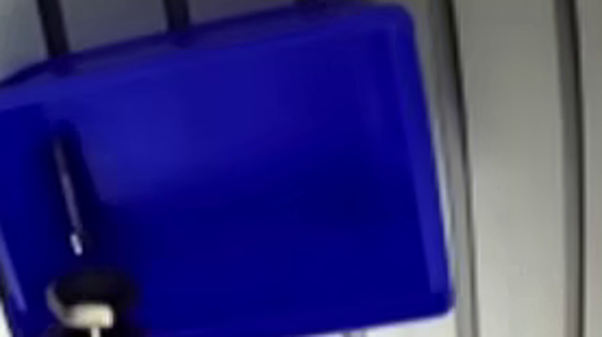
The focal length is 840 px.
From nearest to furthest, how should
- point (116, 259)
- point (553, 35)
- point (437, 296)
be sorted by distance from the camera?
point (437, 296) < point (553, 35) < point (116, 259)

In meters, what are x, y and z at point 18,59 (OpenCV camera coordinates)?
(-0.112, -0.046, 0.320)

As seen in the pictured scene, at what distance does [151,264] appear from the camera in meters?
0.33

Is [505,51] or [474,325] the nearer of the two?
[505,51]

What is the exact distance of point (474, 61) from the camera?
32.1cm

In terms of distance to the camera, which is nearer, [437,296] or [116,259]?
[437,296]

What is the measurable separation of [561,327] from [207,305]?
0.16 metres

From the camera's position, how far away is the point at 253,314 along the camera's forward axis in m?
0.28

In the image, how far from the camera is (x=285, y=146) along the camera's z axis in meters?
0.33

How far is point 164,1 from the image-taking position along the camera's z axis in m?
0.32

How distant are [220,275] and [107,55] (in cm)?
9.3

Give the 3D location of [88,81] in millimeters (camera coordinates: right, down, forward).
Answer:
(-64, -27, 248)

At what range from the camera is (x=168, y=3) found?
31.9cm

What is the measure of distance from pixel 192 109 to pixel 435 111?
96mm

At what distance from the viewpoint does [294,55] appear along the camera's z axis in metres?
0.32

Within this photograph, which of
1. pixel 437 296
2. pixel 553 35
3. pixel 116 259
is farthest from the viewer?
pixel 116 259

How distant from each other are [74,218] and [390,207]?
0.13 meters

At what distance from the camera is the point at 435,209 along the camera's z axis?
0.857ft

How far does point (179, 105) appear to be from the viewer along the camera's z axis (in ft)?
1.06

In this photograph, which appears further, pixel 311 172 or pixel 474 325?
pixel 474 325

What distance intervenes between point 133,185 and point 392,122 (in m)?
0.11

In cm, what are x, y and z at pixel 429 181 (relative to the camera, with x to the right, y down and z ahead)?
(4.0, 0.4, 25.8)

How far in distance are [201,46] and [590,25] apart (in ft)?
0.53
